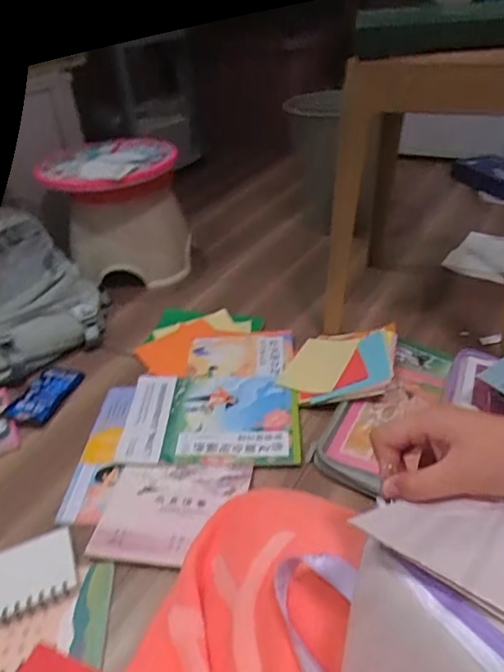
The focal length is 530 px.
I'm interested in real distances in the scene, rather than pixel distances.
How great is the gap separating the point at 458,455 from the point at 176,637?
10.91 inches

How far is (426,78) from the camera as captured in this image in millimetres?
679

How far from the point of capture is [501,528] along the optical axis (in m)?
0.32

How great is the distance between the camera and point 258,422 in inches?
30.95

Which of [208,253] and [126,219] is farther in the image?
[208,253]

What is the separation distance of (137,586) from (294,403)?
33.7 centimetres

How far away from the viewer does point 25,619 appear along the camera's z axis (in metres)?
0.57

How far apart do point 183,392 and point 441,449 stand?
1.816 feet

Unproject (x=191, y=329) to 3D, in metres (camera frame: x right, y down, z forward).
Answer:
(-0.115, -0.012, 1.015)

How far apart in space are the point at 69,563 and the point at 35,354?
427mm

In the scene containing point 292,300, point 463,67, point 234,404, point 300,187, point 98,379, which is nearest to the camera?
point 463,67

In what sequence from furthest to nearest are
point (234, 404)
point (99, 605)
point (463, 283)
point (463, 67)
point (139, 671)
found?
1. point (463, 283)
2. point (234, 404)
3. point (463, 67)
4. point (99, 605)
5. point (139, 671)

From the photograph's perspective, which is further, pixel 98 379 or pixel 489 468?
pixel 98 379

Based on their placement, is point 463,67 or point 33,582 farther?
point 463,67

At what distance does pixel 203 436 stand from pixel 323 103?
0.75 metres

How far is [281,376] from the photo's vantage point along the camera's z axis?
2.842 feet

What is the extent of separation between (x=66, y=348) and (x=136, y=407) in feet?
0.76

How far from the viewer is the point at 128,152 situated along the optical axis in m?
1.11

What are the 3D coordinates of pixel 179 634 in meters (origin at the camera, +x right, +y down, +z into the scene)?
(-0.060, 0.247, 0.442)

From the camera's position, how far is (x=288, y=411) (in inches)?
31.76

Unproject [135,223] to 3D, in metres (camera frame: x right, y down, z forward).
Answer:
(-0.246, -0.237, 1.122)

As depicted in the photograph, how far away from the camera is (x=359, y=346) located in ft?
2.91

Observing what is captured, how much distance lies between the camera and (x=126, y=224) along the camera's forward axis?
1.12 meters
